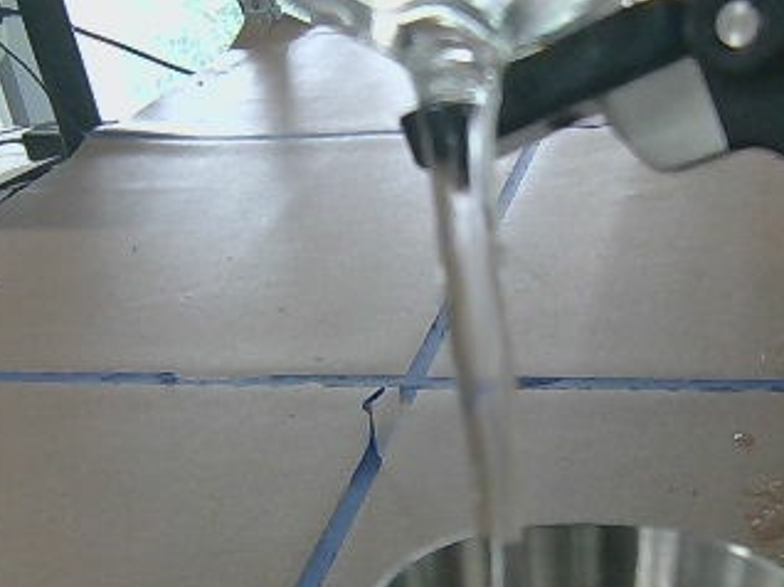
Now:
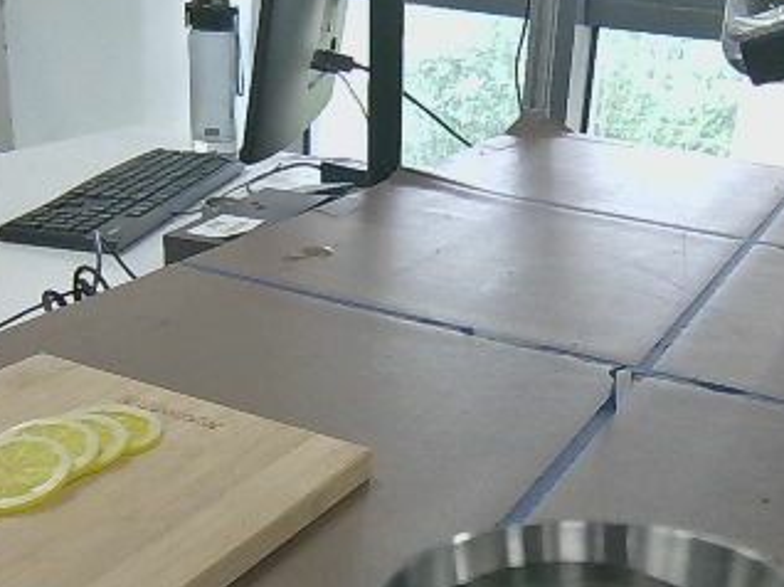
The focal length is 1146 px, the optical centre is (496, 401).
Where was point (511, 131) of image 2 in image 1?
[238, 44]
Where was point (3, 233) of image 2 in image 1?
out of view
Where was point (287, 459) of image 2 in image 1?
out of view
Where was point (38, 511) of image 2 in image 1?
out of view
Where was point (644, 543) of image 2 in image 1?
moved
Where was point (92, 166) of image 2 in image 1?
out of view
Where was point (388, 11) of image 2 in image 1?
out of view
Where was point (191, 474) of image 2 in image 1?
out of view
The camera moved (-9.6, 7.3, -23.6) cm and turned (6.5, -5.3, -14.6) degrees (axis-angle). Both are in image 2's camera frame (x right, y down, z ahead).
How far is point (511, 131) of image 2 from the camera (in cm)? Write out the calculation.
In image 1: (238, 44)
Lens distortion: small
Without the rotation = (238, 44) rotated by (-6.5, 5.3, 14.6) degrees = (430, 147)
Parallax in x = 430 - 511 = -81 px
Pixels from centre = 430 - 496 = -66 px
Depth = (focal length * move right - pixels from centre * move ahead) / parallax = (1146 * (-9.6) - (-66) * (-23.6)) / (-81) = (-11001.6 - 1557.6) / (-81) = -12559.2 / (-81) = 155.1 cm
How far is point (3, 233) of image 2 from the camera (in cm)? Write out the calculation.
In image 1: out of view, so can't triangulate
Depth: about 127.5 cm
